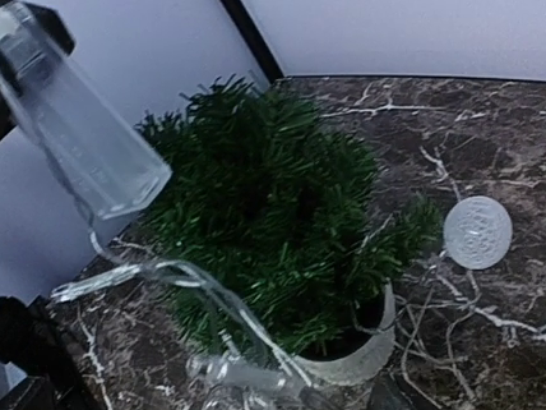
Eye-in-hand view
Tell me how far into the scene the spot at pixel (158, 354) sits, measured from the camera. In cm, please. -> 52.5cm
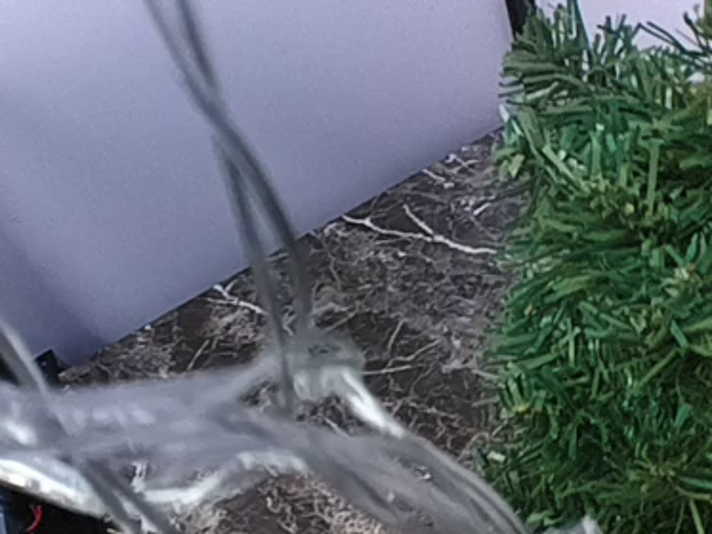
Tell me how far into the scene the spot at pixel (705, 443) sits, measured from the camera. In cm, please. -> 12.6cm
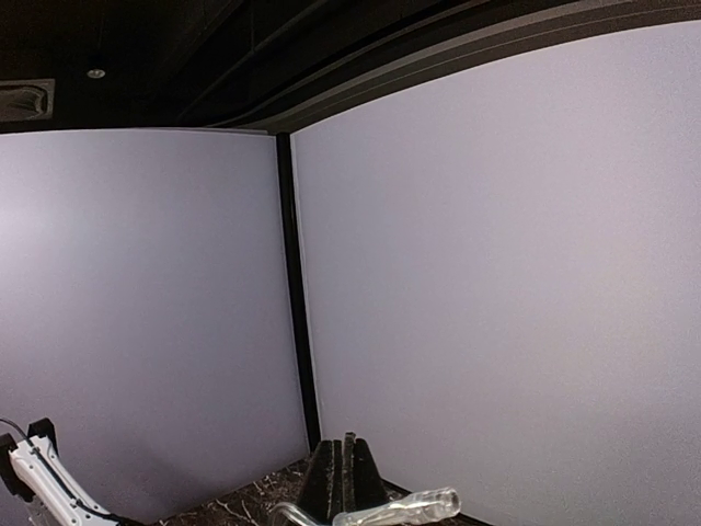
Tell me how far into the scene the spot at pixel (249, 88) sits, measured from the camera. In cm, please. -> 344.0cm
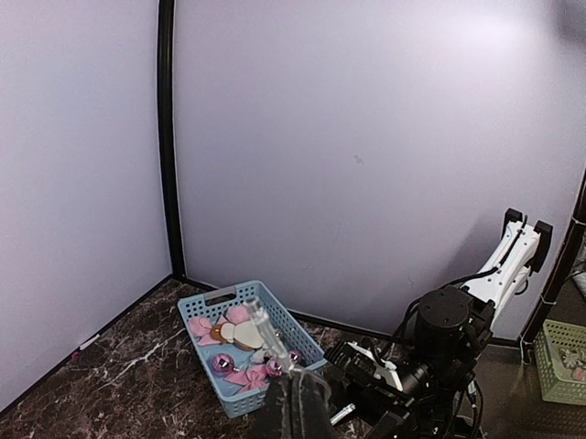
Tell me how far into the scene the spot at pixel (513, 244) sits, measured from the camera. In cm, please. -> 41.0cm
